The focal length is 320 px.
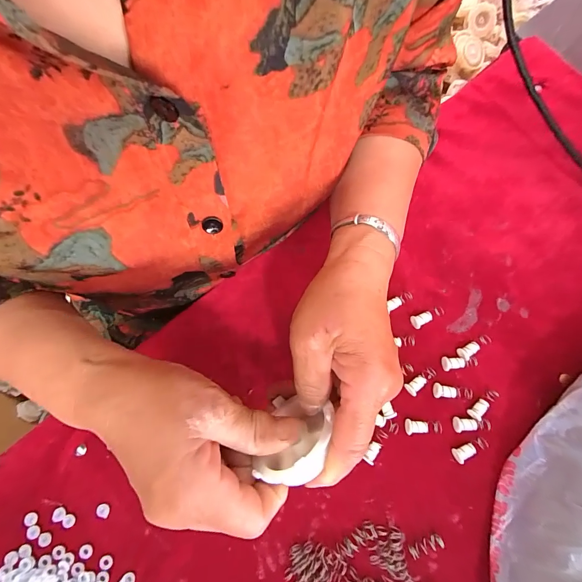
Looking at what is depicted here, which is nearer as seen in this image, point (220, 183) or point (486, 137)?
point (220, 183)

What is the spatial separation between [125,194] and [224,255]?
0.226ft

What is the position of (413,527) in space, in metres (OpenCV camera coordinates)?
(0.095, 0.183, 0.248)

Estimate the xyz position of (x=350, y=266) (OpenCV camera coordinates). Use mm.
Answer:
(34, -14, 187)

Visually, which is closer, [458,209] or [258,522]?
[258,522]

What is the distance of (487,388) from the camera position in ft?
0.854

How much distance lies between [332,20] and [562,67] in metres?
0.329

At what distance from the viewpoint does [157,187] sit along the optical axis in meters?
0.176

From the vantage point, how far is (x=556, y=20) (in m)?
0.349

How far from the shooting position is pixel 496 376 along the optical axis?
0.856 feet

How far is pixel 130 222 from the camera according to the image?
176 mm

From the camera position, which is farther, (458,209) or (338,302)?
(458,209)

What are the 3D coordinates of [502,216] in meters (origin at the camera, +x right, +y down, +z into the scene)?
(0.194, -0.069, 0.294)

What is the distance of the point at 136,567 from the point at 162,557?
0.021m

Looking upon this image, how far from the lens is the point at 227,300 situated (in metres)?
0.280

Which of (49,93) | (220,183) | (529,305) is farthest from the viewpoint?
(529,305)

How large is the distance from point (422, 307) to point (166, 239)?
0.211m

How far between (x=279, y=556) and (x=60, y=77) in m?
0.319

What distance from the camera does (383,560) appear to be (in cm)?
23.7

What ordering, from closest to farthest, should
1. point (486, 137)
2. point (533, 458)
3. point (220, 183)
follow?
point (220, 183)
point (533, 458)
point (486, 137)

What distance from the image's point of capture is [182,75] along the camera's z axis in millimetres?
145

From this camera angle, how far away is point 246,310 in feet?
0.912

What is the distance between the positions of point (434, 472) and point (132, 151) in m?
0.305
